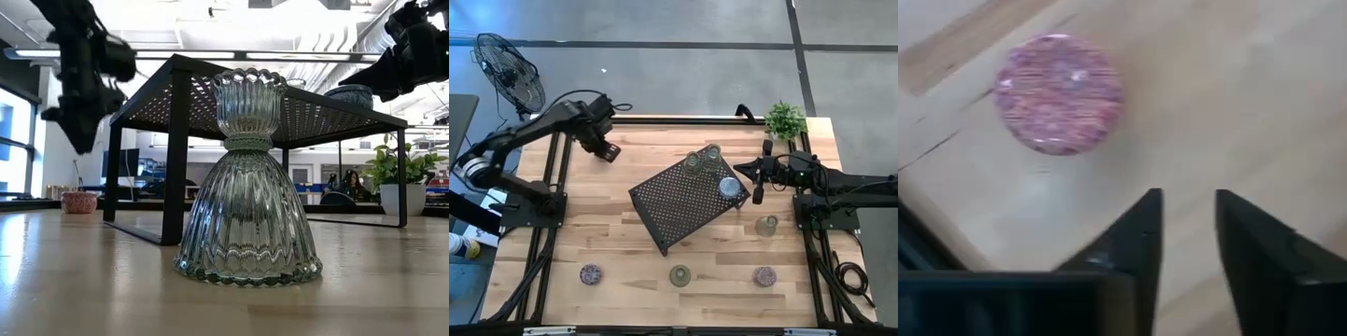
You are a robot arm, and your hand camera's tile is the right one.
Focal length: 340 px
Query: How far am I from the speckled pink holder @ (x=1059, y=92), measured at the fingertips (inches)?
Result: Around 4.0 inches.
